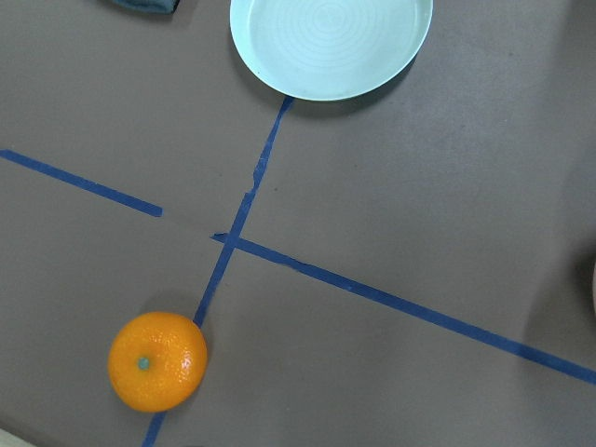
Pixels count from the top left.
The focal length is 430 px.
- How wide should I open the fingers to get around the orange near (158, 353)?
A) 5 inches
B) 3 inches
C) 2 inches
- B
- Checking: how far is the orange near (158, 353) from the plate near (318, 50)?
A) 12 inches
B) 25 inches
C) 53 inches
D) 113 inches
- A
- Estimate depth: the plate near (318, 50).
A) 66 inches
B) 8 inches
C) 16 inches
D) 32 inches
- C
